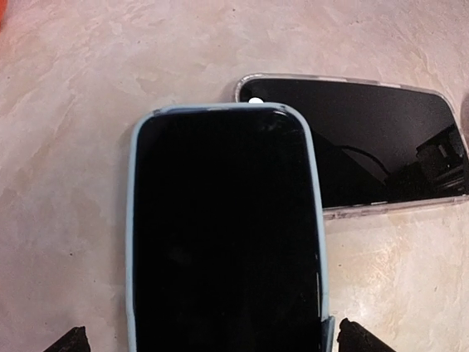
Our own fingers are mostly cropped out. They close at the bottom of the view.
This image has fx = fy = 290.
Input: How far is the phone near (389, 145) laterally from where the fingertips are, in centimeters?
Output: 9.2 cm right, more or less.
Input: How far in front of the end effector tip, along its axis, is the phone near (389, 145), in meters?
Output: The phone near (389, 145) is 0.068 m ahead.
